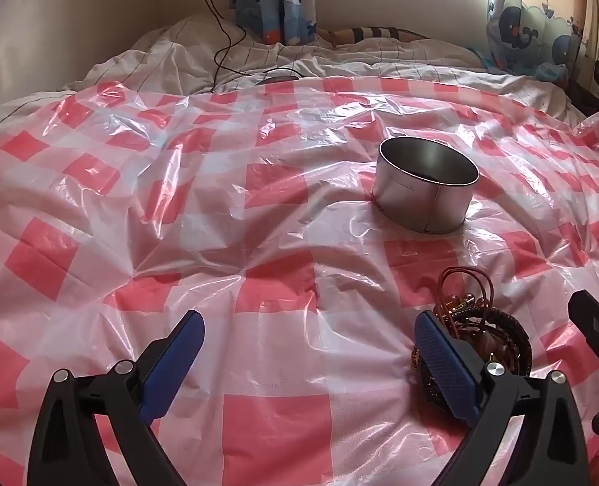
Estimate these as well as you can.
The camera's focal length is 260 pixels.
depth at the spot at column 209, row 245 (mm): 204
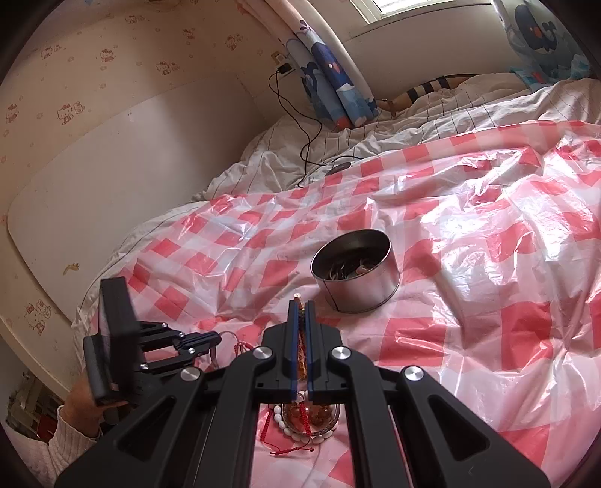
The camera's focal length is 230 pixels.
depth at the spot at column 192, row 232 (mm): 536
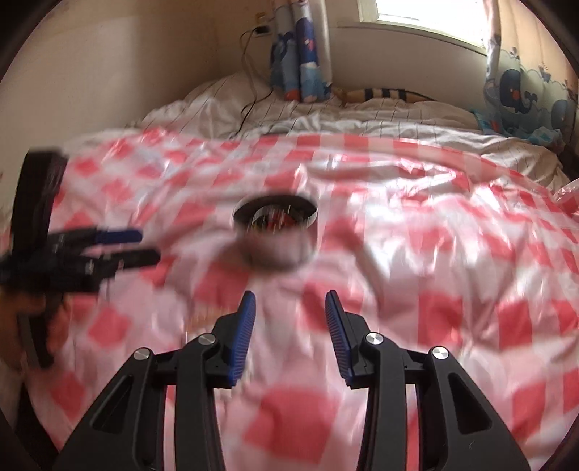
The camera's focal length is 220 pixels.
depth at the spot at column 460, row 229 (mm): 235
